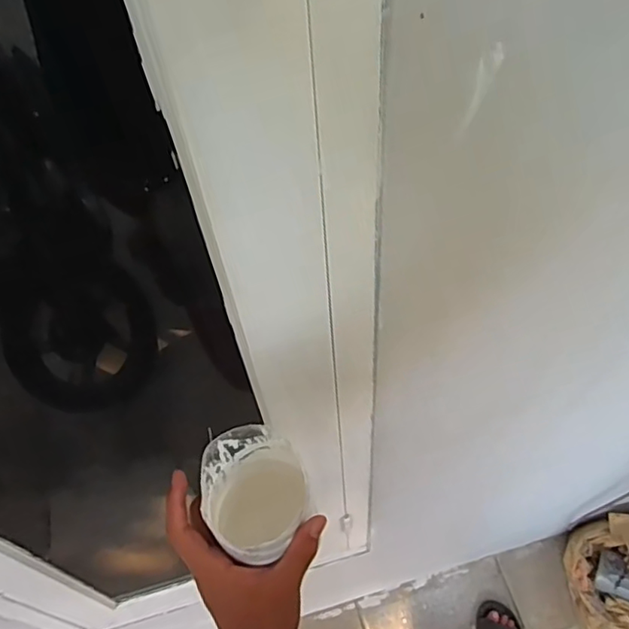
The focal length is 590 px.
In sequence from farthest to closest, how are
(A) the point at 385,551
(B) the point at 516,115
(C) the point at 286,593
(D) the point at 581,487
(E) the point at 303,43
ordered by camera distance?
(A) the point at 385,551
(D) the point at 581,487
(B) the point at 516,115
(C) the point at 286,593
(E) the point at 303,43

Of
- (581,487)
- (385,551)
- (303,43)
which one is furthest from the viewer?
(385,551)

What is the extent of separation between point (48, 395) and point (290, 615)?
1621mm

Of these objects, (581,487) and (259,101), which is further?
(581,487)

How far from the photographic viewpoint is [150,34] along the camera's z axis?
1.044 ft

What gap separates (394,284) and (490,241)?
255mm

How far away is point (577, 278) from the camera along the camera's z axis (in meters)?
1.182

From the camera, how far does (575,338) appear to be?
1.271m

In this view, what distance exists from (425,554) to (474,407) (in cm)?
46.3

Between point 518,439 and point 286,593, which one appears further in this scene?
point 518,439

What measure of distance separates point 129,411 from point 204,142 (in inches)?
71.27

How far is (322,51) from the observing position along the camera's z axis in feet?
1.139

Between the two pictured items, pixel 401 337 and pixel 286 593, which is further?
pixel 401 337

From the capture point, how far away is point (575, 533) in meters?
1.547

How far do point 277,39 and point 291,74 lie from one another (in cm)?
2.2

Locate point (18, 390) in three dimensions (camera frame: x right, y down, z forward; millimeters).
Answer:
(-884, 232, 1794)

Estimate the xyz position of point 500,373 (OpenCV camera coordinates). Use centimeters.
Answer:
(46.1, 14.6, 142.0)

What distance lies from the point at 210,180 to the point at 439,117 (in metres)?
0.873

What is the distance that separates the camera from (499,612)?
1488mm

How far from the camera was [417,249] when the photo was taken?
1348 millimetres

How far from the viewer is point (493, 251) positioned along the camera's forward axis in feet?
4.125

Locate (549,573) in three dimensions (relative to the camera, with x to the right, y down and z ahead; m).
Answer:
(0.662, 0.729, 1.566)

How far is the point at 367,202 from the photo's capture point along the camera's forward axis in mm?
446
